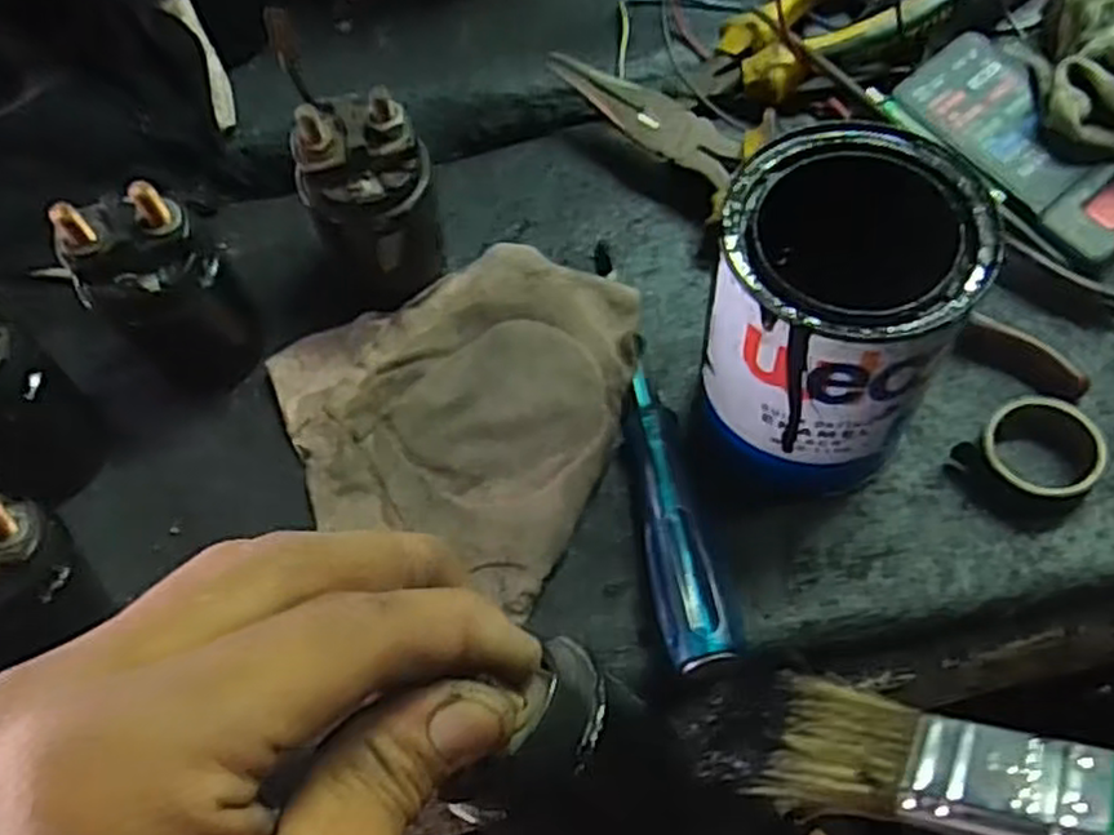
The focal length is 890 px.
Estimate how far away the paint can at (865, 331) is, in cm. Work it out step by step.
Edges: (842, 123), (842, 493)
Actual size ≈ 13.0 cm
Apparent size = 493 − 123 = 370 px
Depth = focal length × actual size / apparent size = 890 × 13.0 / 370 = 31.3 cm
